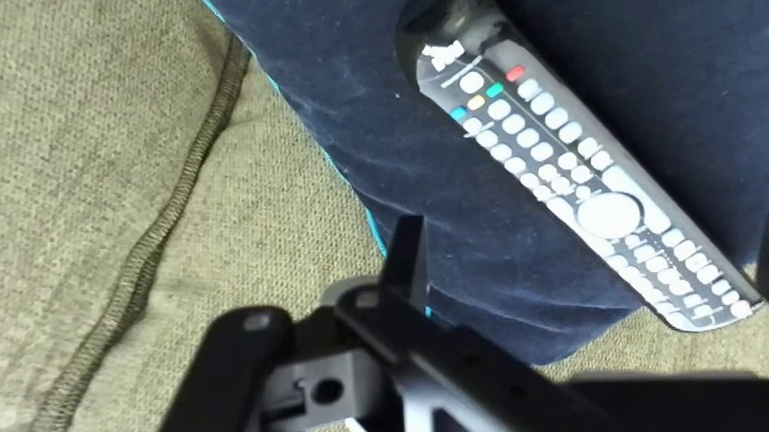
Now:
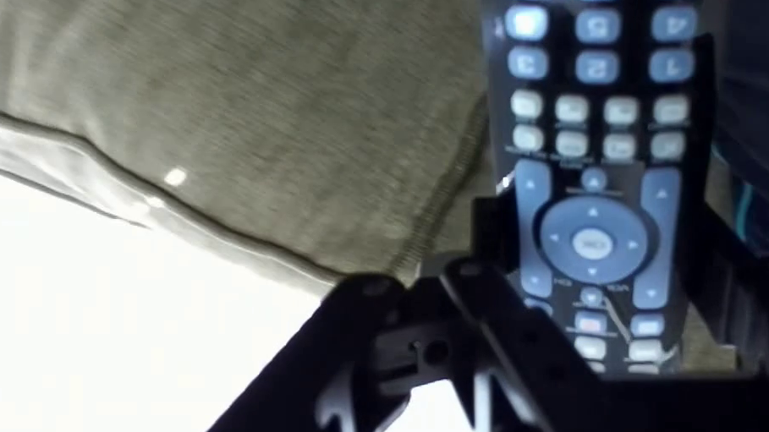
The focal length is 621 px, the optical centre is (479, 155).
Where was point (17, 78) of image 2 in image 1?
out of view
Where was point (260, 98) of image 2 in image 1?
out of view
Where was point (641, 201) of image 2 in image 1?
moved
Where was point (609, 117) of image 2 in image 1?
moved
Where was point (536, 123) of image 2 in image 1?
moved
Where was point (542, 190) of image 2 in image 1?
moved
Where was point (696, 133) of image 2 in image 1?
moved
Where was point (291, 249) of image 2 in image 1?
out of view
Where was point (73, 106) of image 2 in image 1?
out of view
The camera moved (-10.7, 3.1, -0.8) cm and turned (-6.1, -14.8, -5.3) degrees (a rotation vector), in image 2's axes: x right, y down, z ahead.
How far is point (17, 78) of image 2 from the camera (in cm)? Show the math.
Match in image 1: out of view, so can't triangulate
Depth by eye: about 34.9 cm
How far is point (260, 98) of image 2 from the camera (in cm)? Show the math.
Match in image 1: out of view, so can't triangulate
Depth by eye: about 35.1 cm
